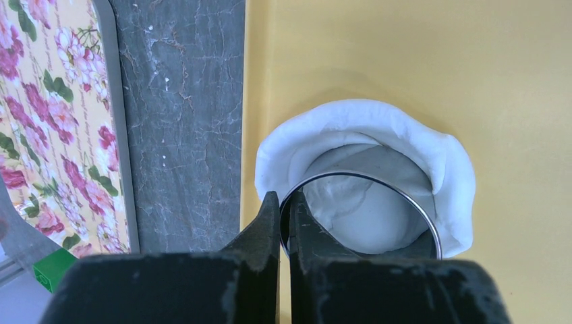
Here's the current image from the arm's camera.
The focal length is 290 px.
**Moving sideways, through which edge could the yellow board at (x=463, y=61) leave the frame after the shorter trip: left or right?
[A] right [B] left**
[A] right

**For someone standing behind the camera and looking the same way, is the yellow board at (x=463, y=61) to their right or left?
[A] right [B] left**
[A] right

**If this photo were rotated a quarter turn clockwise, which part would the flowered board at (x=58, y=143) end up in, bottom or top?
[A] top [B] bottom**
[A] top

